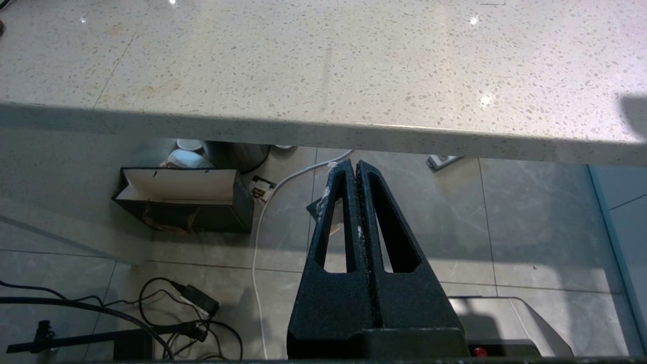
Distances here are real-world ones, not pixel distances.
The spot at (319,156) lies at a distance from the spot at (542,141) of about 0.913 m.
The real-world distance between the spot at (514,274) and the spot at (479,66) is approximately 0.960 m.
Of the spot at (546,221) and the spot at (542,141), the one with the larger depth is the spot at (546,221).
